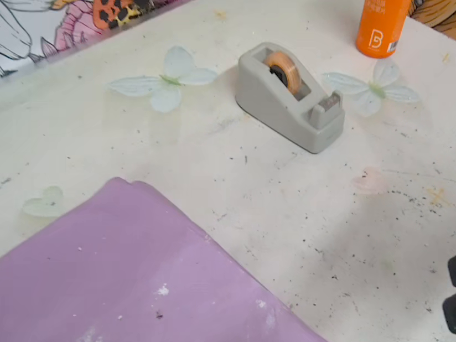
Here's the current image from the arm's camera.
the grey tape dispenser at column 286, row 97 measured width = 6.8 cm
the grey tape dispenser at column 286, row 97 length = 12.4 cm
